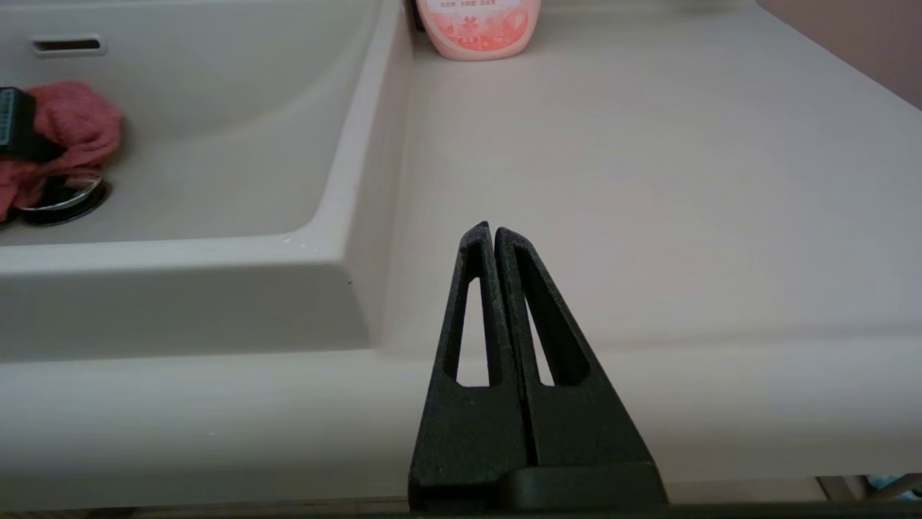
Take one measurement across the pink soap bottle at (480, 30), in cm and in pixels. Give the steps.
Physical size ~ 9.2 cm
Edges: (426, 30), (533, 30)
Size in the image = 533 - 426 = 107 px
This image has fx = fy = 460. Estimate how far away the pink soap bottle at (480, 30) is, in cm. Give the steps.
Depth = focal length * physical size / size in the image = 460 * 9.2 / 107 = 39.6 cm
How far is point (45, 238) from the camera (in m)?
0.36
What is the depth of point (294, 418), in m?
0.19
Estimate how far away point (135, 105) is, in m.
0.42
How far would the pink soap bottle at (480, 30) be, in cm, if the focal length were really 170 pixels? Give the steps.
Depth = focal length * physical size / size in the image = 170 * 9.2 / 107 = 14.6 cm
